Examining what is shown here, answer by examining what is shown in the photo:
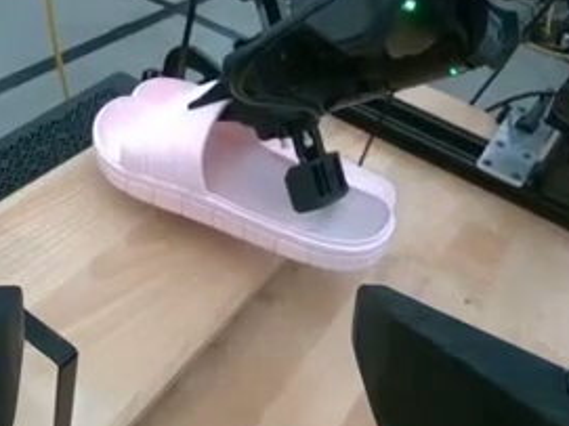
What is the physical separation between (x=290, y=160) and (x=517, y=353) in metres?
0.490

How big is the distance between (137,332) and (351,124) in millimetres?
453

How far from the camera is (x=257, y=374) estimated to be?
50.5 cm

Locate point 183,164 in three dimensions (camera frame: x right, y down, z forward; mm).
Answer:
(-75, -35, 494)

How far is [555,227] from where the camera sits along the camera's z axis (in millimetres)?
772

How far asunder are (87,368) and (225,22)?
9.010 feet

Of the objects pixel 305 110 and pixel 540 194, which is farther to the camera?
pixel 540 194

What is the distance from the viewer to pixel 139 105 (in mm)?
543

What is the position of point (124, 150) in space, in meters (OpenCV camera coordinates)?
(-0.125, -0.049, 0.518)

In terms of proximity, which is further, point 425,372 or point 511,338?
point 511,338

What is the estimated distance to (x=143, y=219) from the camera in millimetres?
529

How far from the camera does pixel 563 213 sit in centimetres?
76.9

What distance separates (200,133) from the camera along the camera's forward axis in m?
0.485

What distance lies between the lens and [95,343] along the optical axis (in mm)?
427

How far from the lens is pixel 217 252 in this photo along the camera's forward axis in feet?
1.719

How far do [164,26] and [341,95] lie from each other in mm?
2499

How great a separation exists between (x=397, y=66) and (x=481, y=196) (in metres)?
0.383

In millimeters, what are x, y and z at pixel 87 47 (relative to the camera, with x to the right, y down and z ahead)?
(-752, -637, 2502)

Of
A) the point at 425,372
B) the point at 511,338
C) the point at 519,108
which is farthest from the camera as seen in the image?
the point at 519,108

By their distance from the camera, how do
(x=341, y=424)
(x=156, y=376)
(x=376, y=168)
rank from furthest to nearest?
1. (x=376, y=168)
2. (x=341, y=424)
3. (x=156, y=376)

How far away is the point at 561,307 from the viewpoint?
673mm

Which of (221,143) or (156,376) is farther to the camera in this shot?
(221,143)

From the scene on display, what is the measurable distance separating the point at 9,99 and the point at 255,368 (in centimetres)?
187.4
